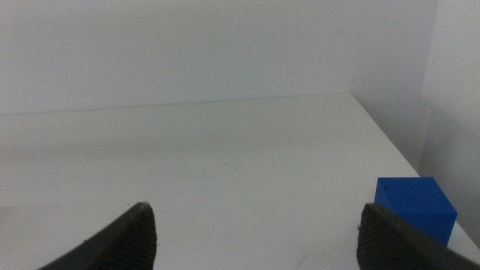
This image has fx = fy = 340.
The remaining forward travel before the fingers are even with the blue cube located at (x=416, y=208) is 14.3 cm.
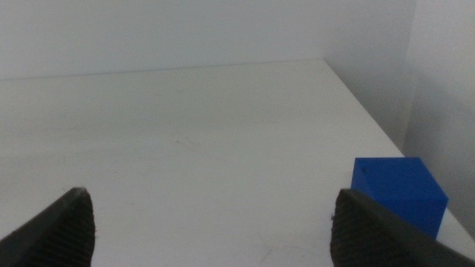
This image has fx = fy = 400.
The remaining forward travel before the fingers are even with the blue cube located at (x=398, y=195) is 14.3 cm.
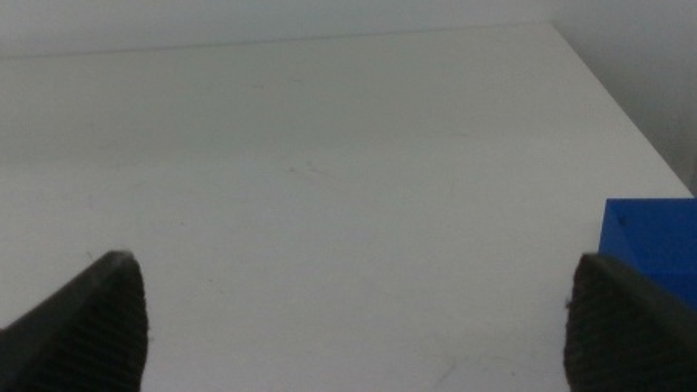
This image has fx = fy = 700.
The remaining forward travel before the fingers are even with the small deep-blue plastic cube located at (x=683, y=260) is 14.6 cm.
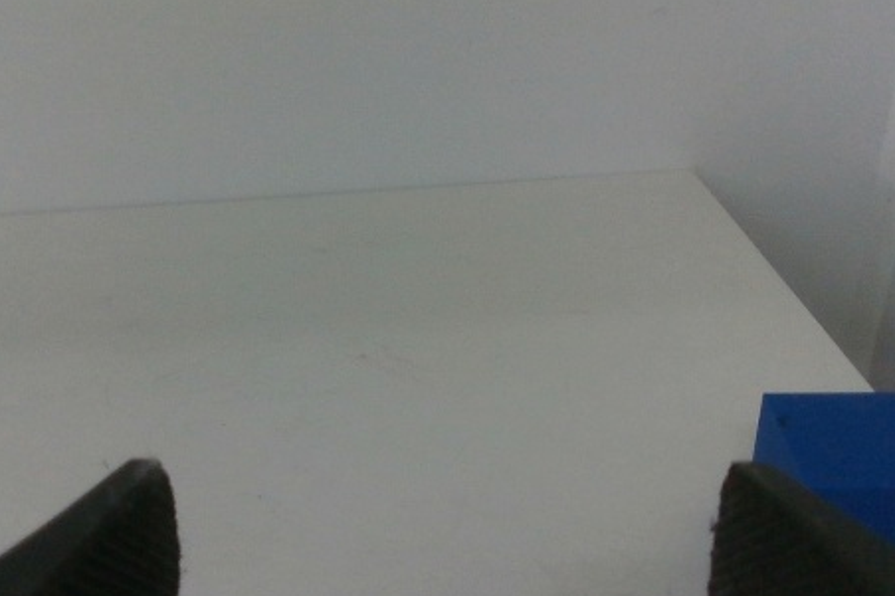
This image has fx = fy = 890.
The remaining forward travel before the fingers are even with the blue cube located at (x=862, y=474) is 14.4 cm.
